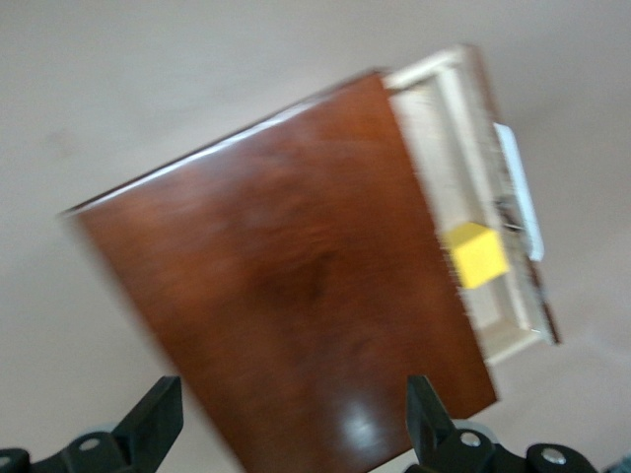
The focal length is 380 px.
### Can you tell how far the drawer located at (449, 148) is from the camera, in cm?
about 38.6 centimetres

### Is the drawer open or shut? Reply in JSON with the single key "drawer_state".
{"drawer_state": "open"}

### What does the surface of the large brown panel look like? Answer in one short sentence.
It is a glossy reddish-brown wood finish with darker, mottled patches.

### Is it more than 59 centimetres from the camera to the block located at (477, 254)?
no

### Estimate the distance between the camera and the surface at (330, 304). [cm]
about 32.4 centimetres

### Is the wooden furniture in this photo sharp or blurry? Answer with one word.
Blurry

